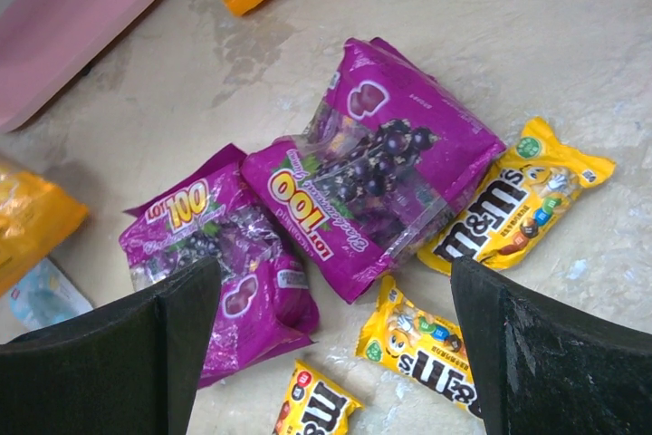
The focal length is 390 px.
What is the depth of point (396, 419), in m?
0.288
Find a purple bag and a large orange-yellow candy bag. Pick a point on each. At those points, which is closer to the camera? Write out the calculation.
Purple bag: pixel (365, 183), depth ≈ 23.9 cm
Large orange-yellow candy bag: pixel (14, 213), depth ≈ 36.2 cm
Comparison: 23.9 < 36.2
Answer: purple bag
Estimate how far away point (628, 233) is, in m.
0.255
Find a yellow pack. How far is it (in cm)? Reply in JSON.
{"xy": [539, 177], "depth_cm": 26.5}
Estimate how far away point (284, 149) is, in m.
0.278
